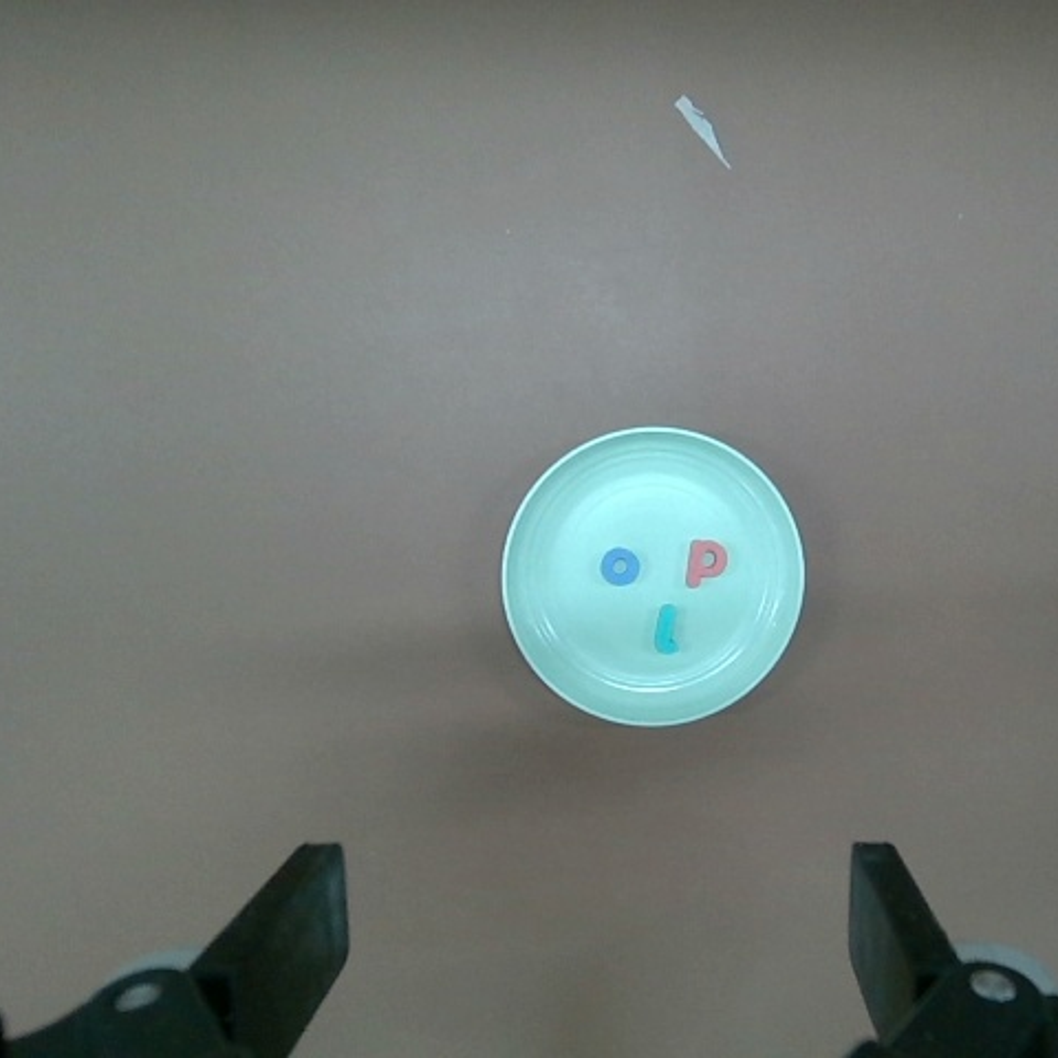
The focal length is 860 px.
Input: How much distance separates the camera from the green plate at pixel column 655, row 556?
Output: around 0.578 m
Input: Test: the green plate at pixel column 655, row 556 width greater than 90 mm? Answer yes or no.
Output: yes
